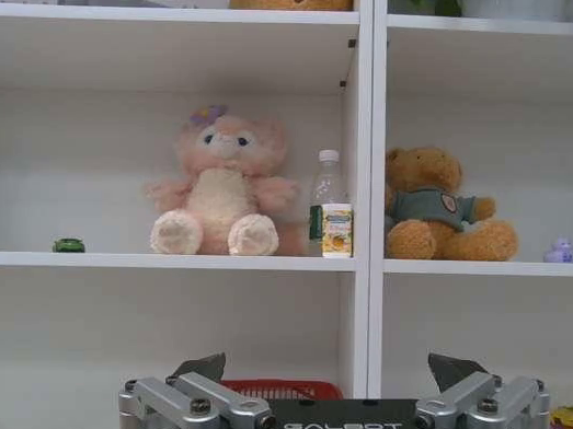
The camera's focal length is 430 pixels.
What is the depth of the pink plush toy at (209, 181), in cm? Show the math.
True size ≈ 21.1 cm
Edges: (158, 183), (287, 179)
Apparent size = √((287 − 158)² + (183 − 179)²) = 129 px
Depth = focal length × true size ÷ apparent size = 430 × 21.1 ÷ 129 = 70.3 cm
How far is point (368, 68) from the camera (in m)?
0.598
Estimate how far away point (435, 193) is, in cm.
72.1
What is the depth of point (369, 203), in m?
0.595
